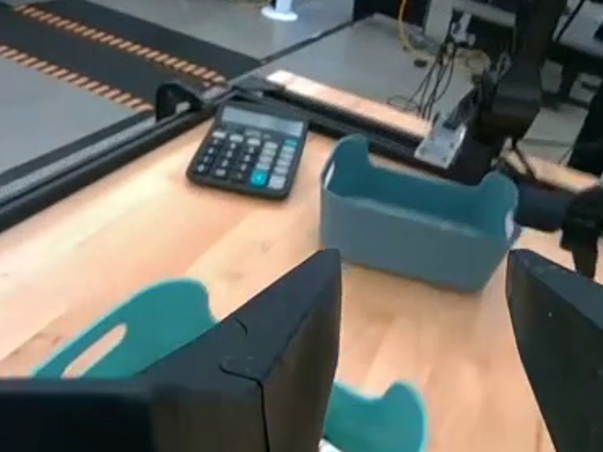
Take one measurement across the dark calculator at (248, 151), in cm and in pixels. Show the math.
Actual span ≈ 11.7 cm
Edges: (205, 139), (297, 166)
Apparent span = sqrt((297 - 205)^2 + (166 - 139)^2) = 96 px
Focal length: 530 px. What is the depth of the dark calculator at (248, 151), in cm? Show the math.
Depth = focal length * actual span / apparent span = 530 * 11.7 / 96 = 64.6 cm
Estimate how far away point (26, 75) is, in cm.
245.7
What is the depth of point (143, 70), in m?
2.786
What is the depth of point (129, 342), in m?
0.338
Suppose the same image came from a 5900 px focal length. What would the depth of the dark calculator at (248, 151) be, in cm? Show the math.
Depth = focal length * actual span / apparent span = 5900 * 11.7 / 96 = 719.1 cm
